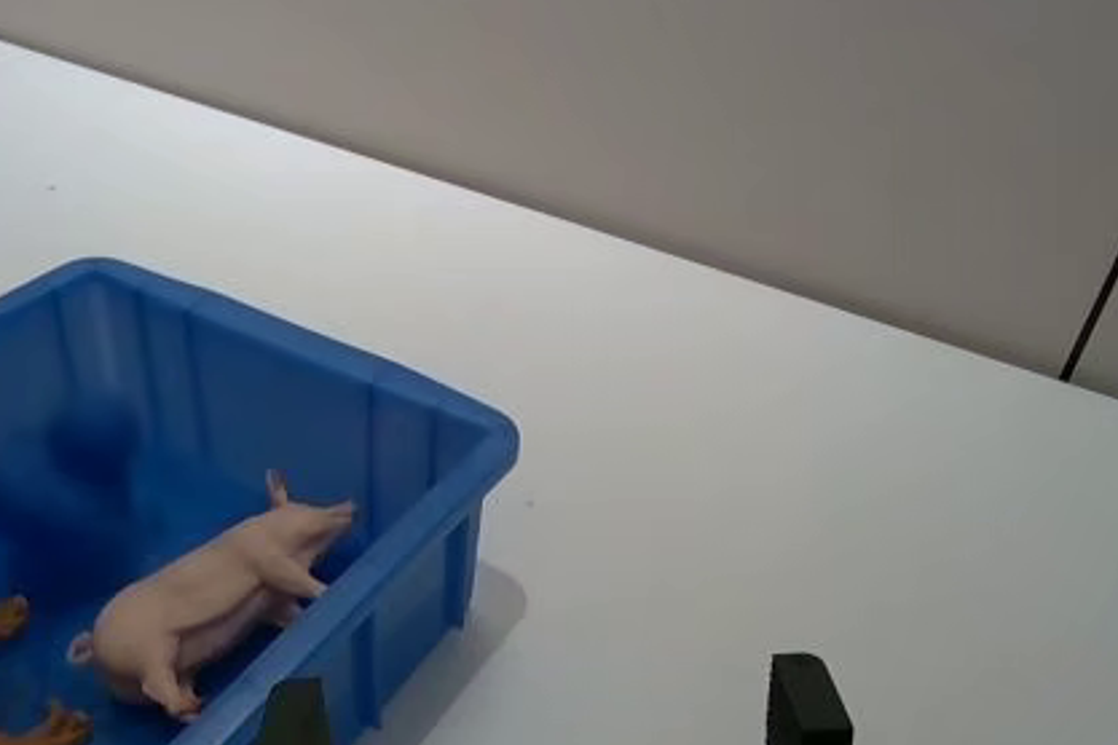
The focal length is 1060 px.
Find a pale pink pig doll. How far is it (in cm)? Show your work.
Location: (191, 612)
Endpoints: (116, 695), (307, 507)
Apparent size = sqrt((307 - 116)^2 + (695 - 507)^2) = 268 px
Real size ≈ 8.0 cm
Depth = focal length * real size / apparent size = 1060 * 8.0 / 268 = 31.6 cm
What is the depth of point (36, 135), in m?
0.605
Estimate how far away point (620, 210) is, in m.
0.575
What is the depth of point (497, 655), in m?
0.336
